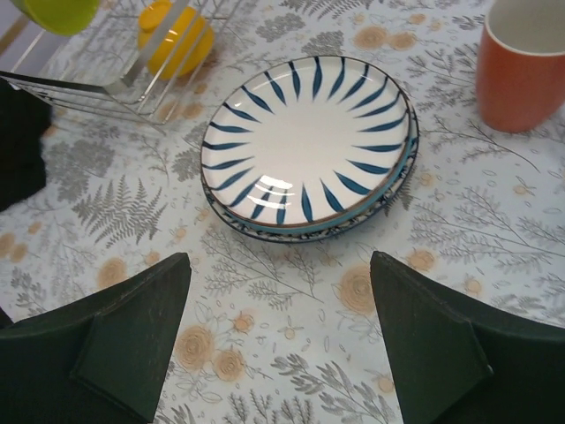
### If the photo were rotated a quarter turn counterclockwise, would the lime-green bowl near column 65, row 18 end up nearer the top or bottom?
bottom

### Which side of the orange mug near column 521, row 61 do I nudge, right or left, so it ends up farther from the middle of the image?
left

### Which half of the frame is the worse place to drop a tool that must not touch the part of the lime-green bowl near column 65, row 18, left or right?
left

